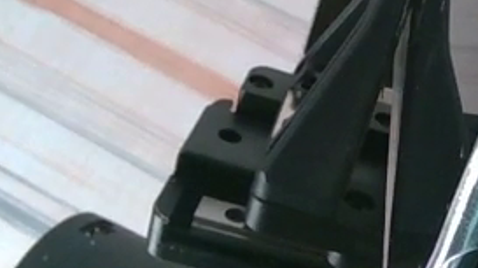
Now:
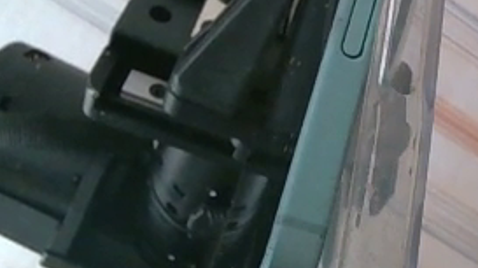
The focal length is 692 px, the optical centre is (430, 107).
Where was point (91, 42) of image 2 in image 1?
hidden
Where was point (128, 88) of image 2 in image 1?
moved
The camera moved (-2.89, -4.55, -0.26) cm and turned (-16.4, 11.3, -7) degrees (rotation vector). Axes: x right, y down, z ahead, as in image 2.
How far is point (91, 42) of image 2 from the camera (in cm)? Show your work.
Match in image 1: hidden, so can't triangulate
Depth ≈ 69.8 cm
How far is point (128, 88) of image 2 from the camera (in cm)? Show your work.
Match in image 1: it moved, so can't triangulate
Depth ≈ 20.9 cm
